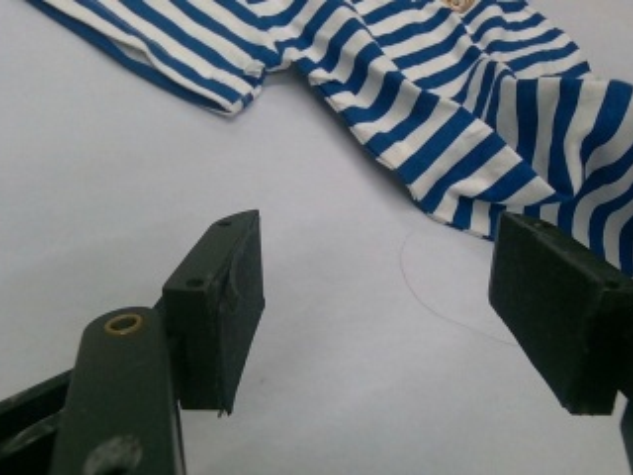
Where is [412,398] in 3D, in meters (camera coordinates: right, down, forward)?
(0.034, 0.056, 0.148)

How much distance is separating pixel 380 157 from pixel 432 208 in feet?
0.109

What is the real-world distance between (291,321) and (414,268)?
0.059 meters

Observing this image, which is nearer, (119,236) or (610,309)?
(610,309)

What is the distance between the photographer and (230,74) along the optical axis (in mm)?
199

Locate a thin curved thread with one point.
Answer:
[414,293]

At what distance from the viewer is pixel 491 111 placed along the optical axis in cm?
21.3

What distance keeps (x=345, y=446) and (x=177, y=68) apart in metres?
0.165

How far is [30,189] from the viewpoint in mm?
147

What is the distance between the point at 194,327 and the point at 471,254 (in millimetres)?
150

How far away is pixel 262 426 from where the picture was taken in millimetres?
130

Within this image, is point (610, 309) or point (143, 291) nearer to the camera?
point (610, 309)

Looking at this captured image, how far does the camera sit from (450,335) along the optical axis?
0.166 metres

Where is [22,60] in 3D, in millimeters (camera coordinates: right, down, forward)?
(-115, -69, 172)

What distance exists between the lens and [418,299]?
170 mm

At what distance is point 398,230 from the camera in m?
0.185

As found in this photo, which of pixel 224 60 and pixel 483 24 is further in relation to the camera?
pixel 483 24

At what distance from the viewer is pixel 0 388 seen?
4.59 inches

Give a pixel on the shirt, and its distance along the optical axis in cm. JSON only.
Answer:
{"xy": [527, 109], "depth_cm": 19.6}
